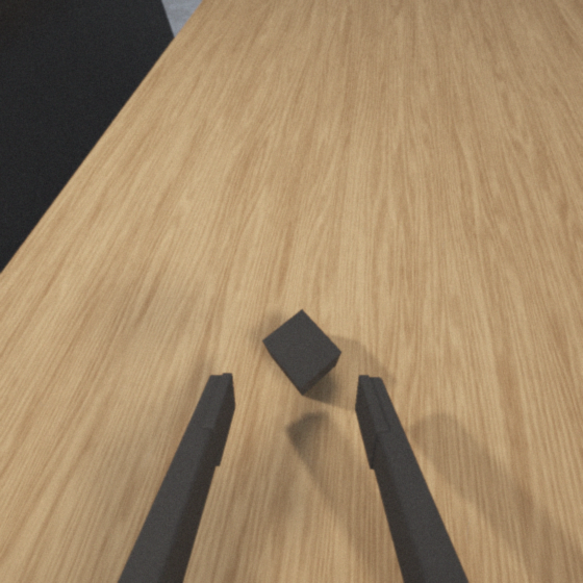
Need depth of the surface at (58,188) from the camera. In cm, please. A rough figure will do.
around 51 centimeters

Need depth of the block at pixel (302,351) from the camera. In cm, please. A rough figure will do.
around 15 centimeters

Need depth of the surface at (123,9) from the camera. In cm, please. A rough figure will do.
around 60 centimeters

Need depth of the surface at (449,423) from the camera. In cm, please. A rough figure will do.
around 17 centimeters

